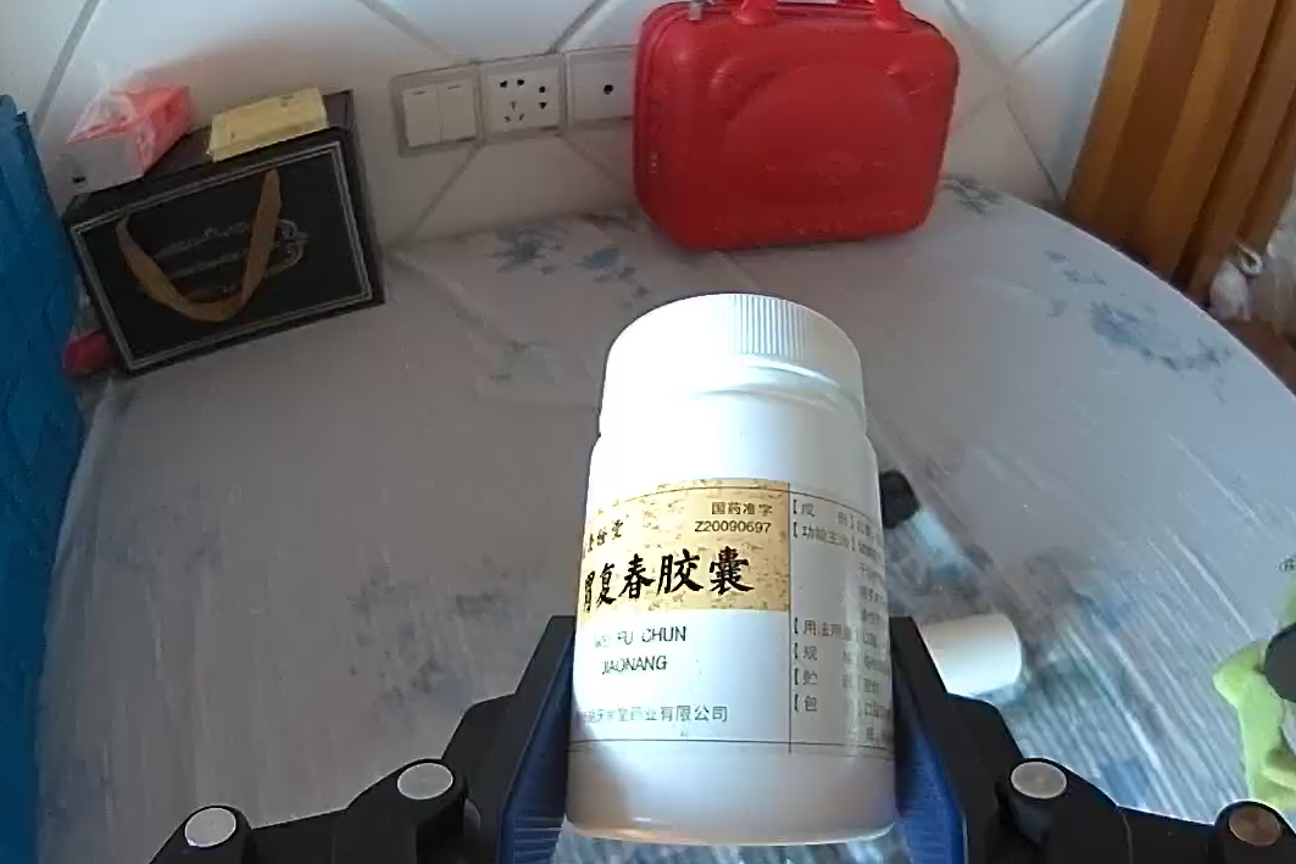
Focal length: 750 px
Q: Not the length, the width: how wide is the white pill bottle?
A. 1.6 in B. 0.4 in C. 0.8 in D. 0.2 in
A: A.
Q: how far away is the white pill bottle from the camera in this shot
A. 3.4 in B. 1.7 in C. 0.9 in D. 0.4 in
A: A.
